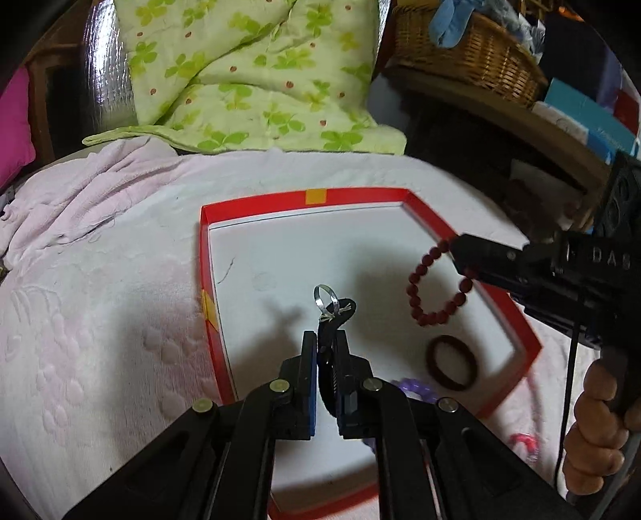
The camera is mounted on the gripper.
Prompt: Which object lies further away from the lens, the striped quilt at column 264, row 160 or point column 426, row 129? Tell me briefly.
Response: This photo doesn't show any striped quilt.

Prompt: distance from camera to the green clover quilt at column 248, row 71? Tell me briefly.
Response: 0.452 m, roughly.

Prompt: Quick sanity check: the red-rimmed tray at column 305, row 199 more than 0.44 m out from the camera? True or false?
Response: False

